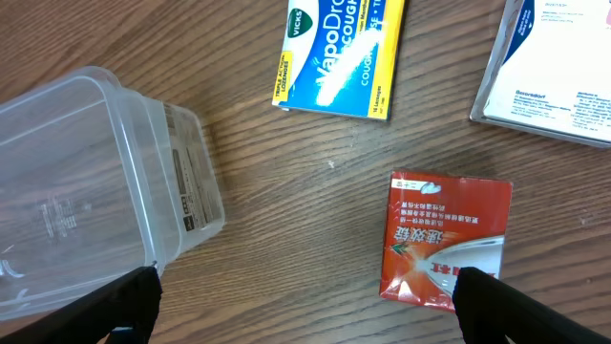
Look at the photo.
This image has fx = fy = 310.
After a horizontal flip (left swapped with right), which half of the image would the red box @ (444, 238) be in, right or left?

Left

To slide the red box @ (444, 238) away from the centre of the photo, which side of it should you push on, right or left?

Left

